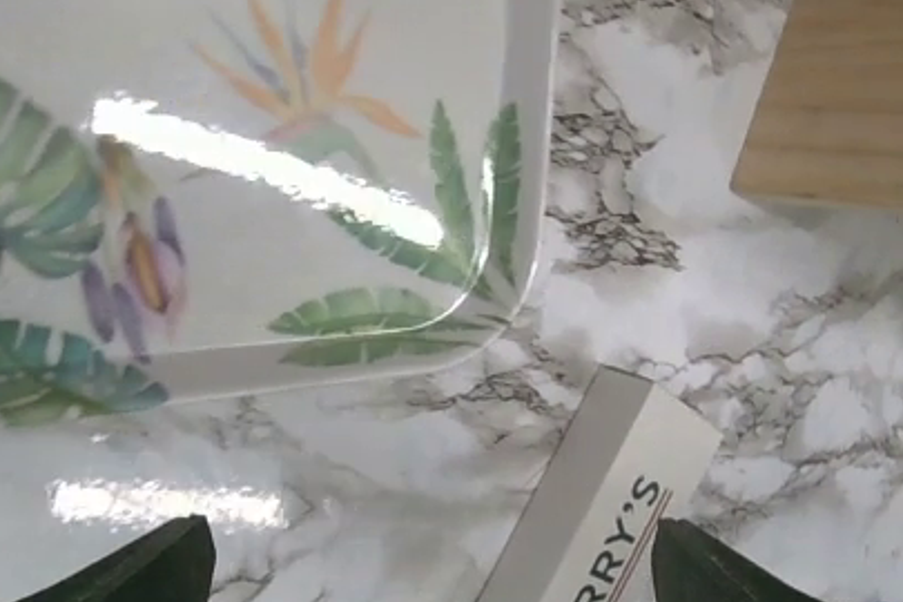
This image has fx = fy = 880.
A person stands in front of the camera, facing it. Which of their hands, right or left, is farther from the floral tray located at 101,146?
Answer: left
If you covered the half of the photo that does show the part of the floral tray located at 101,146, which half would stay visible, left or right?
Answer: right
